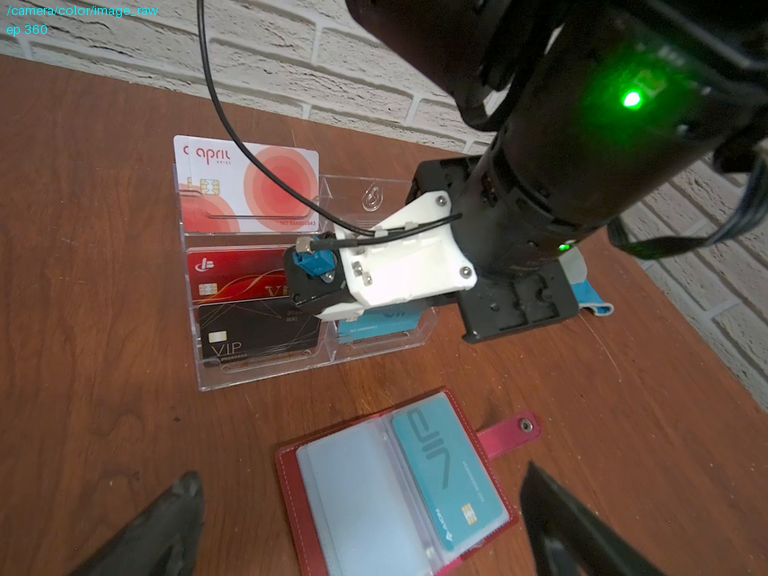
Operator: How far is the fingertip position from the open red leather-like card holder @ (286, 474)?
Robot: 5.4 inches
